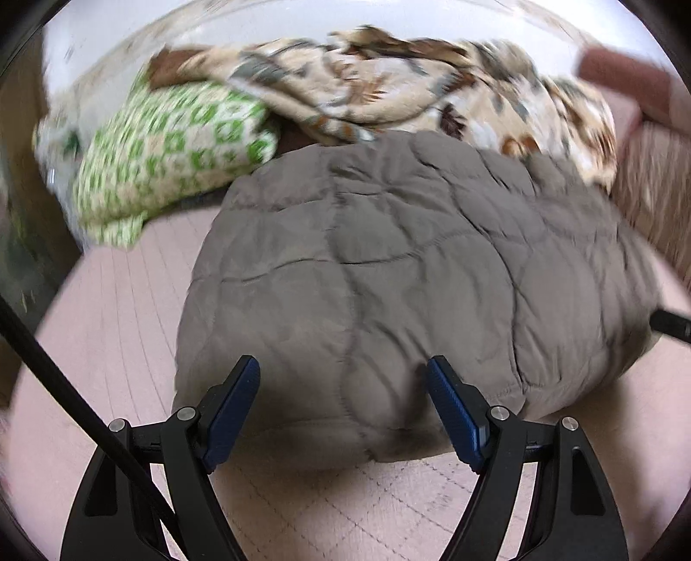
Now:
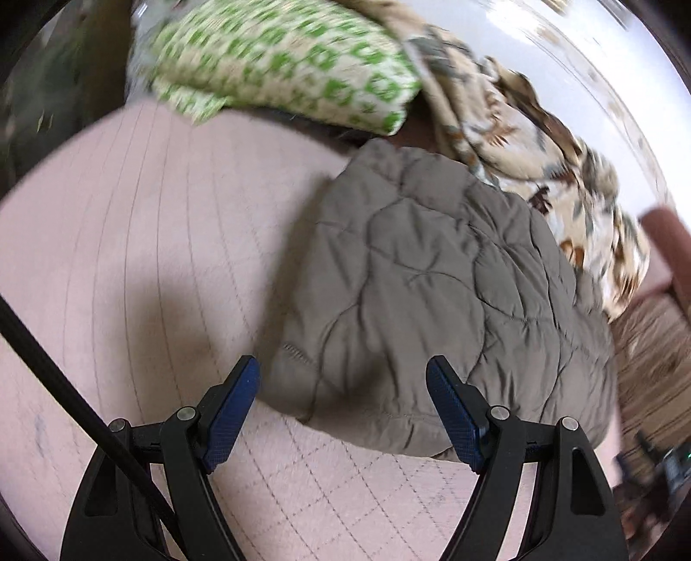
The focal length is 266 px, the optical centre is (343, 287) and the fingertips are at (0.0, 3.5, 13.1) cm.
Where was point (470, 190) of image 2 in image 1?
[333, 161]
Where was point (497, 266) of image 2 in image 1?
[360, 218]
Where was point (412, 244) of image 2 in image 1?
[251, 254]
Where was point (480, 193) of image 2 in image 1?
[342, 158]
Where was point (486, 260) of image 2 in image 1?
[345, 219]
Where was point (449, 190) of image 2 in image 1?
[301, 178]
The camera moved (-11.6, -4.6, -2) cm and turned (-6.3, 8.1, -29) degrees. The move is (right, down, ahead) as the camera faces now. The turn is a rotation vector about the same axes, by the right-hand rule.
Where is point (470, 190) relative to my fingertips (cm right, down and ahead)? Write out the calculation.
Match in image 1: (333, 161)
Lens distortion: too large to triangulate
Depth by eye ≈ 25.6 cm
Right of the camera ≈ 14.1 cm
Down from the camera ≈ -10.8 cm
From the fingertips = (right, down, depth) - fingertips = (14.1, -10.8, 25.6) - (0.0, 3.5, 13.1) = (14.1, -14.3, 12.5) cm
Would closing now pinch that exact spot? no
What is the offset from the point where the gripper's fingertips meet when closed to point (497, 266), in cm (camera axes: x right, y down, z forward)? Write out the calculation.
Match in image 1: (360, 218)
Lens distortion: too large to triangulate
Depth by eye ≈ 20.4 cm
Right of the camera ≈ 13.4 cm
Down from the camera ≈ -1.8 cm
From the fingertips = (right, down, depth) - fingertips = (13.4, -1.8, 20.4) - (0.0, 3.5, 13.1) = (13.4, -5.3, 7.3) cm
Would closing now pinch that exact spot? no
